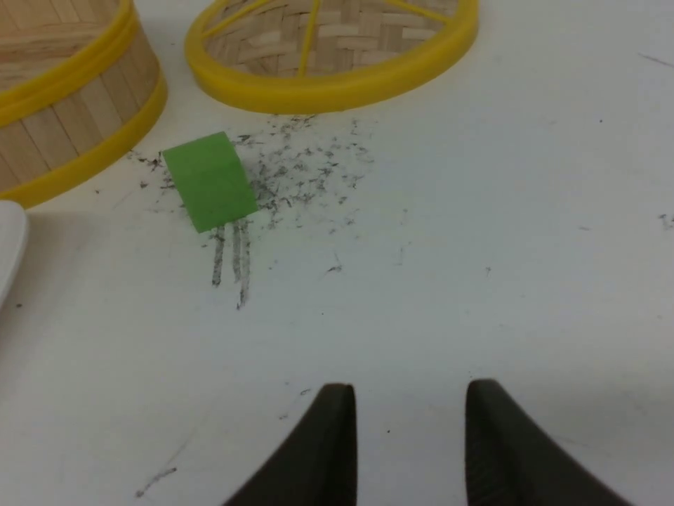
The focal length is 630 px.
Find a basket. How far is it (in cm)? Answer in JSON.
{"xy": [288, 57], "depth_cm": 42.3}
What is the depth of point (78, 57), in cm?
36.4
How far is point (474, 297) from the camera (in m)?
0.282
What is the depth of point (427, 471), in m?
0.226
